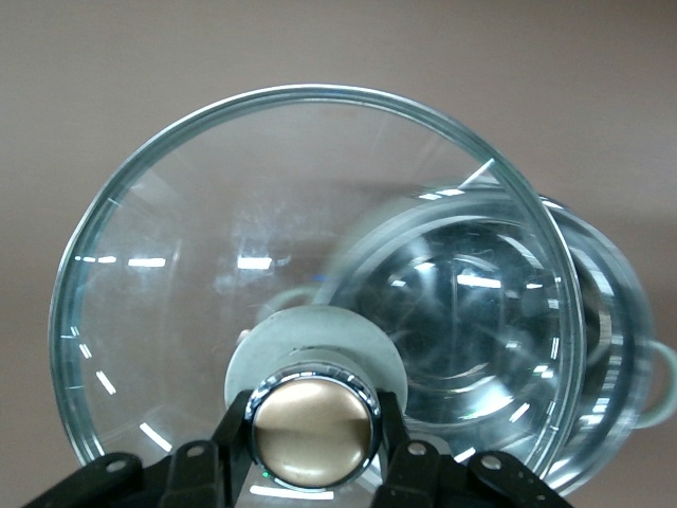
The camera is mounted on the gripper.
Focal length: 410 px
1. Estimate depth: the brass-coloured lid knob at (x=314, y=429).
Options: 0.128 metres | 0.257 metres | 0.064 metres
0.128 metres
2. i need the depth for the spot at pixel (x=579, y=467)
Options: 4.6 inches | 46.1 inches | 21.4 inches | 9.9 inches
9.9 inches
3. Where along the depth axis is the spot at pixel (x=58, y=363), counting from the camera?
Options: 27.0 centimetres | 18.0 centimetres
18.0 centimetres
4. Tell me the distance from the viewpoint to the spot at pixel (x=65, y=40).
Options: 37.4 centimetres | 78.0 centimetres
37.4 centimetres
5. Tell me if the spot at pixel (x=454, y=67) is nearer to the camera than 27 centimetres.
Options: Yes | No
No
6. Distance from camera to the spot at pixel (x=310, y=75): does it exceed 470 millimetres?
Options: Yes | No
No
